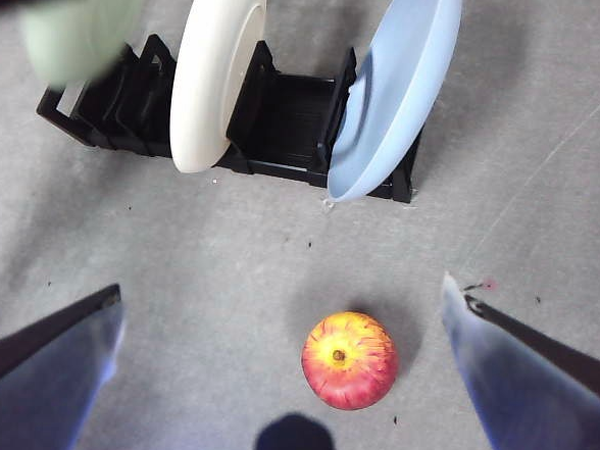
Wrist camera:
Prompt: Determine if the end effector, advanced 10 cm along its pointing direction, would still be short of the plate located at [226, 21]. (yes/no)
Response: yes

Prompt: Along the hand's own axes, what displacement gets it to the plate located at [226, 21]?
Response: 4.3 cm to the left; 7.8 cm up; 23.8 cm forward

